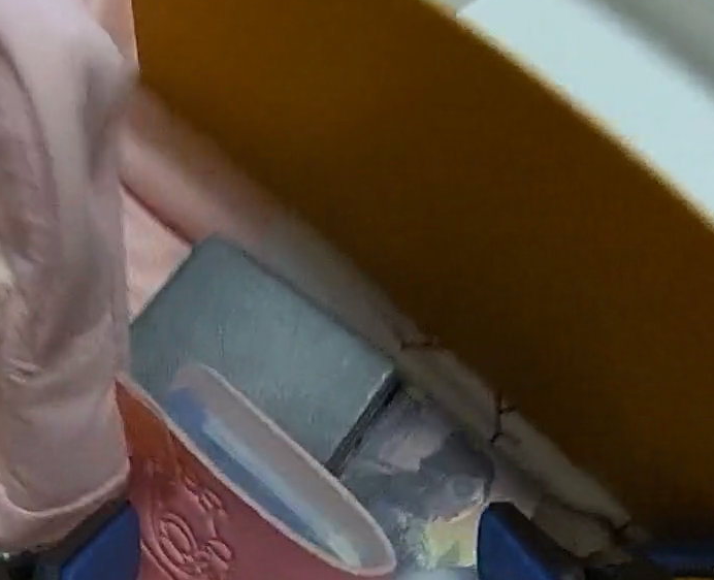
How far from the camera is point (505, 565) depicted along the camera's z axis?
11.9 centimetres

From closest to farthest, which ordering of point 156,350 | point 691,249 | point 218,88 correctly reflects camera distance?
point 691,249 → point 156,350 → point 218,88

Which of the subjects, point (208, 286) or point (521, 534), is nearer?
point (521, 534)

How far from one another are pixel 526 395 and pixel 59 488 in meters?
0.143

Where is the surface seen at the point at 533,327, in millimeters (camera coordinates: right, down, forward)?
(48, 10, 207)

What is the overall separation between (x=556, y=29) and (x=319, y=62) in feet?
0.574

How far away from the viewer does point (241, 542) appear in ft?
0.530

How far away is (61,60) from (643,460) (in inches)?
7.19

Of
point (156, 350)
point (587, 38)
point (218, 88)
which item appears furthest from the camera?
point (587, 38)

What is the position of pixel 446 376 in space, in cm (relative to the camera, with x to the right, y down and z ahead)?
(2.9, 2.7, 24.6)

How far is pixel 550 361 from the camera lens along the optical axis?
213 mm

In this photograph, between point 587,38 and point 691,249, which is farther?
point 587,38

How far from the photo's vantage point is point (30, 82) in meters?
0.108

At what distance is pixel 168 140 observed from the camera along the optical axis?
271mm

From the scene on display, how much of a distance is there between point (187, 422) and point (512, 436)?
0.367ft

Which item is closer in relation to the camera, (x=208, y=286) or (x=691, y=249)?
(x=691, y=249)

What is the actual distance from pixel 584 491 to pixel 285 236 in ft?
0.427

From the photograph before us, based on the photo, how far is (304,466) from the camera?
0.564ft

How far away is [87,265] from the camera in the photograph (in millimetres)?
124

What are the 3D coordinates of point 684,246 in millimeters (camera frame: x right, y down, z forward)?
(68, -10, 150)

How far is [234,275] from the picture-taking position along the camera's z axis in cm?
22.6

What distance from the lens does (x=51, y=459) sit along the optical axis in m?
0.141
